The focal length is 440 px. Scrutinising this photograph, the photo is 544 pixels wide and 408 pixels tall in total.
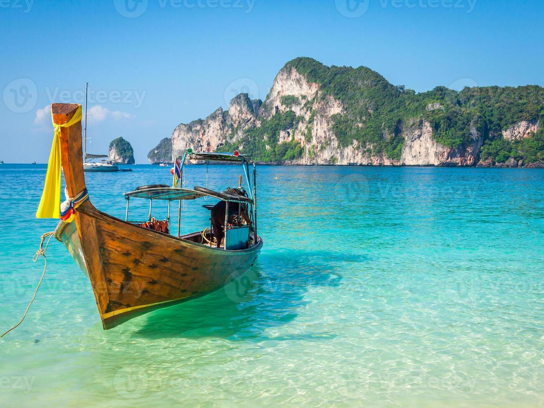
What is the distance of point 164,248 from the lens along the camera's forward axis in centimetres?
636

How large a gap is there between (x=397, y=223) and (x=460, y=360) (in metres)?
13.7

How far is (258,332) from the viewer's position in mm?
7022

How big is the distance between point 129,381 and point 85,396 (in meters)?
0.52

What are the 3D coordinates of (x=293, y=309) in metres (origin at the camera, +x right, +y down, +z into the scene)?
(0.40, 1.92, 8.11)

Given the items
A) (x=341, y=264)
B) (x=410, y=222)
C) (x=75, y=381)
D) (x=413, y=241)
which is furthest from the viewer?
(x=410, y=222)

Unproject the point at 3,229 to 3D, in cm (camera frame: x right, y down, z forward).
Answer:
(-974, 93, 1602)

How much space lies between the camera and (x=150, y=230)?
620 centimetres

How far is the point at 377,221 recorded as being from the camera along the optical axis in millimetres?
19879

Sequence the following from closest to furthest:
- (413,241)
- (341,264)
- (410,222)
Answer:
1. (341,264)
2. (413,241)
3. (410,222)

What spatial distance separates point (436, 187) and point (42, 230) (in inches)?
1525

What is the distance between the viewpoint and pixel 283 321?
749 centimetres

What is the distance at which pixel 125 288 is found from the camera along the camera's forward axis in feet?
20.5

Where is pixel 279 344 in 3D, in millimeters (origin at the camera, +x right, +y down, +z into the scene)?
(105, 2084, 6555)

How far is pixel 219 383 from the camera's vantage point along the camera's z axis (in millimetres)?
5450

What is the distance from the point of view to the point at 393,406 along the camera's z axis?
504cm

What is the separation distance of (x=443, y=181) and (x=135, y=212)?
45335 mm

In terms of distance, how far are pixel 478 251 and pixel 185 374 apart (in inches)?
420

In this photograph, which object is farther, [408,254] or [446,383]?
[408,254]

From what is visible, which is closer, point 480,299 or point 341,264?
point 480,299

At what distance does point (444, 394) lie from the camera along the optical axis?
17.3 ft

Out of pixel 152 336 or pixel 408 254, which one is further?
pixel 408 254

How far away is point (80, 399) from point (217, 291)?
158 inches
